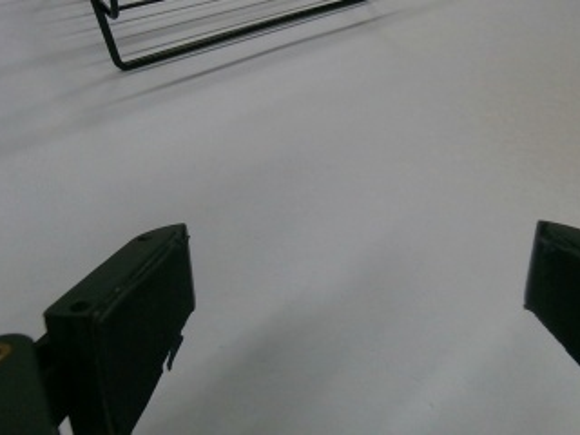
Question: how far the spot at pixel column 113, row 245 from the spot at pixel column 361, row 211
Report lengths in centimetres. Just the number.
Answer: 10.3

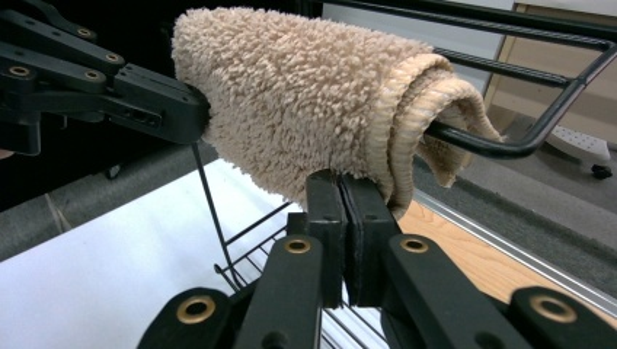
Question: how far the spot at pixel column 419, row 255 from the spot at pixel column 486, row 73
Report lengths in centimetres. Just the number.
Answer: 132.3

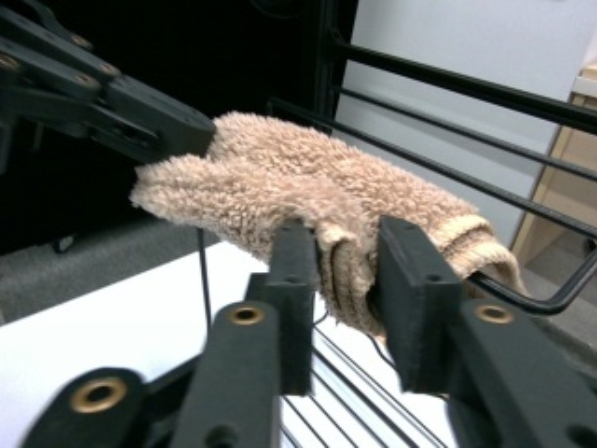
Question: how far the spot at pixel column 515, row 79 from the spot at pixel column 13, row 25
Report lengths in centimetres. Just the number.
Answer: 129.4

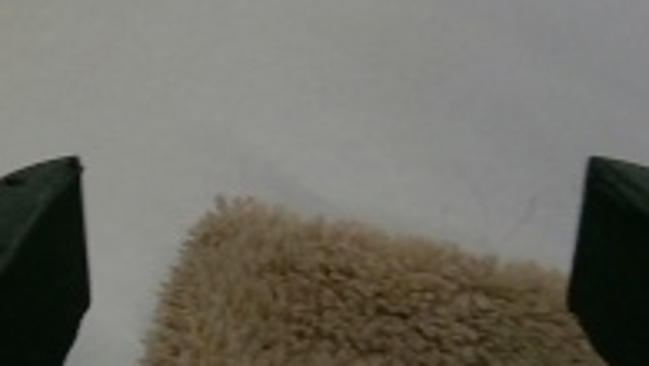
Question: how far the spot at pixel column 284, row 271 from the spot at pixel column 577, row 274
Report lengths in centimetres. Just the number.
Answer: 4.9

